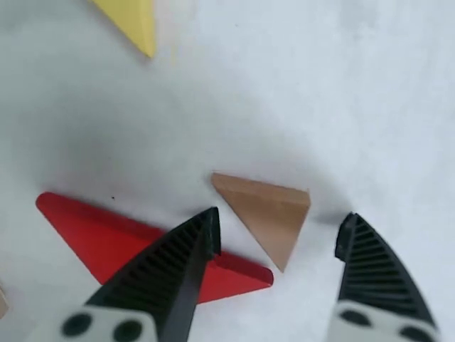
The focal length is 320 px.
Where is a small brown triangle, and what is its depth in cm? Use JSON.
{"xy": [266, 209], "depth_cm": 11.0}
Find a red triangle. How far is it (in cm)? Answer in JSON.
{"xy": [120, 241], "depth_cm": 12.0}
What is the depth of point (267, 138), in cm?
10.4
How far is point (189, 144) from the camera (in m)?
0.107
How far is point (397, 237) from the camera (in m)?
0.121
